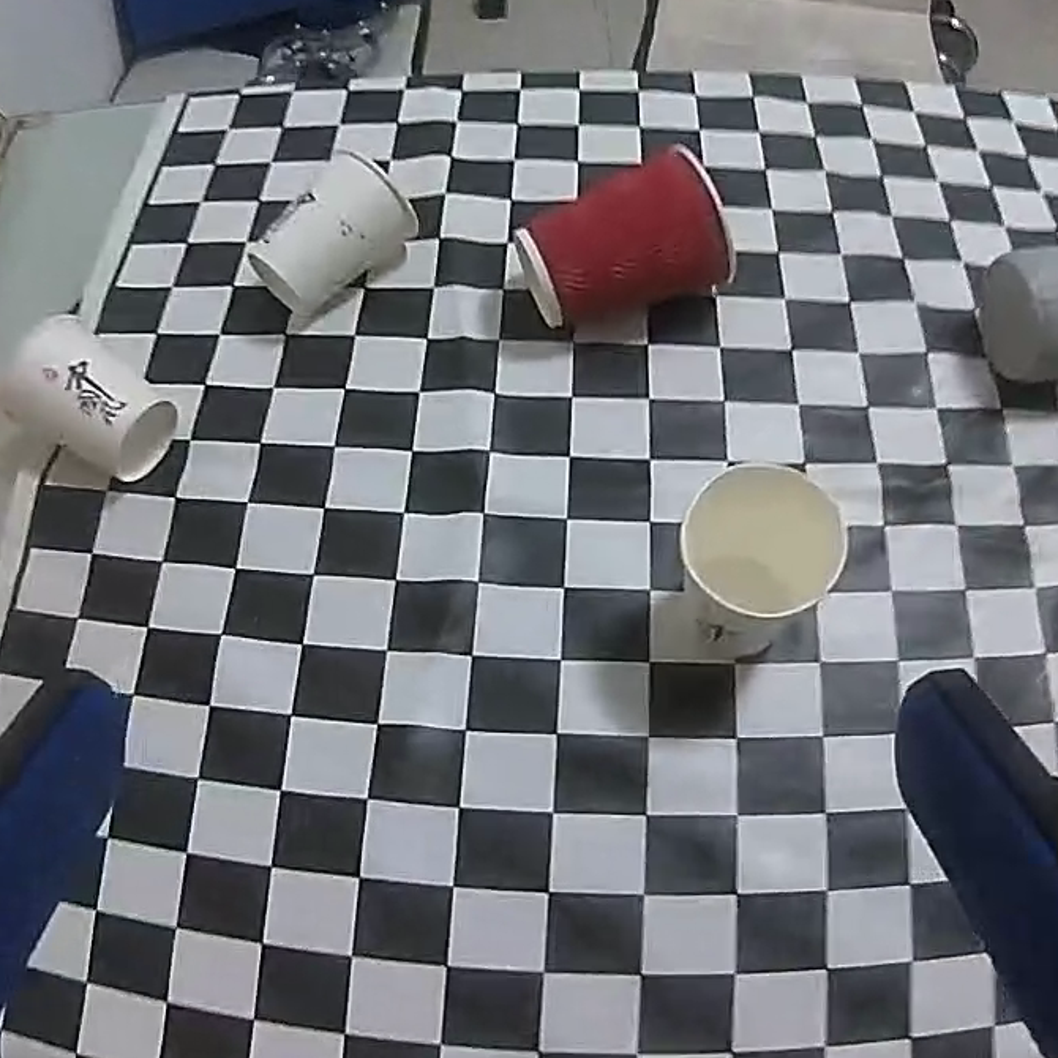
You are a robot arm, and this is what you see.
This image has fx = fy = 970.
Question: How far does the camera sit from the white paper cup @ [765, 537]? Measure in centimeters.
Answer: 42.9 cm

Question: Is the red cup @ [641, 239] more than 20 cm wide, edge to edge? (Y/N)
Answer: N

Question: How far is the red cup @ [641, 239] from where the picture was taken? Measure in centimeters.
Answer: 54.5 cm

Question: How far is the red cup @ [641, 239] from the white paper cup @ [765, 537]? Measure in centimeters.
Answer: 19.7 cm

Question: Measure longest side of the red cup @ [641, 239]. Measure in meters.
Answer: 0.120 m

